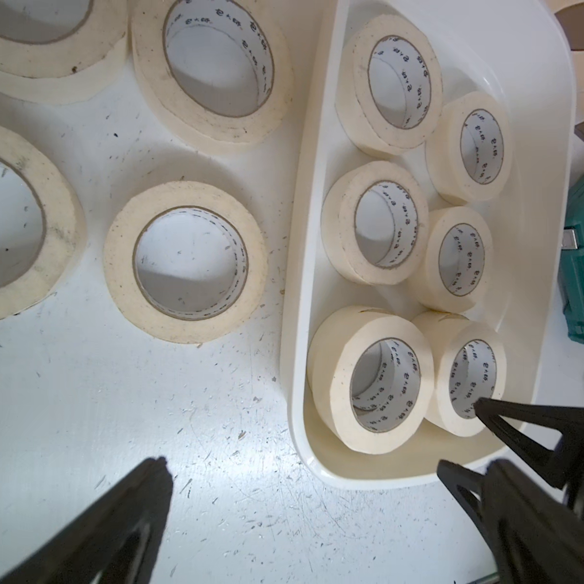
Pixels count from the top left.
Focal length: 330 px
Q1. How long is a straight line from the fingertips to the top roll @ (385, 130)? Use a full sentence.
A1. Measured at the fingertips, my distance to the top roll @ (385, 130) is 299 mm.

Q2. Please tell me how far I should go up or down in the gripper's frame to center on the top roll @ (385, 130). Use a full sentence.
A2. The gripper's vertical error to the top roll @ (385, 130), expressed in its own frame, is 75 mm up.

